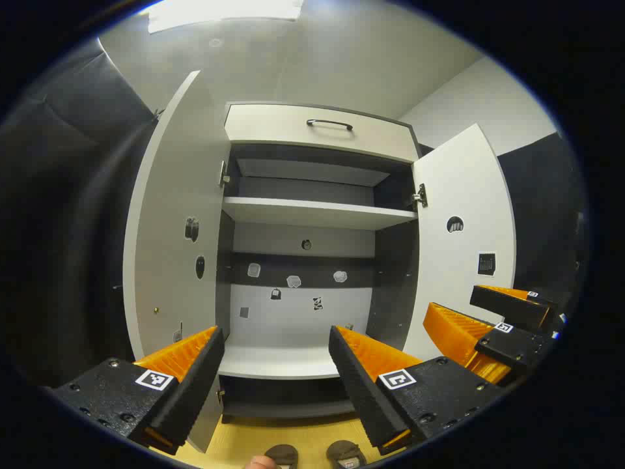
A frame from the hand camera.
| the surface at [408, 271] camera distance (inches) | 20 |
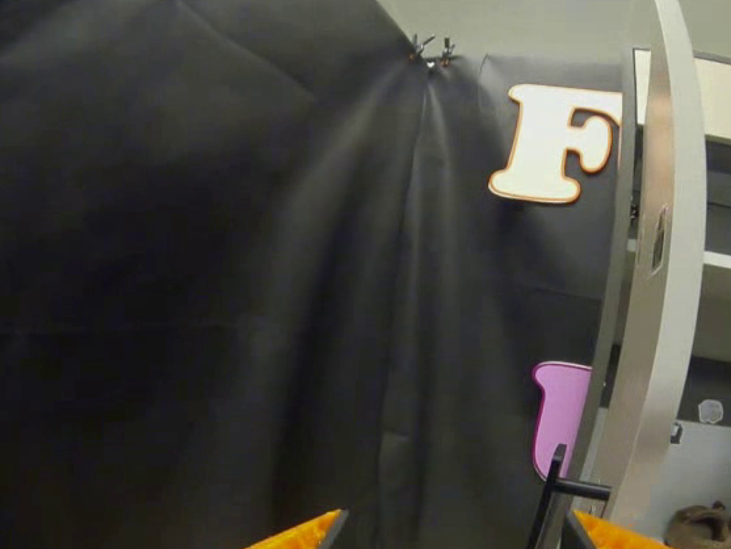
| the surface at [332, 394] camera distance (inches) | 27 |
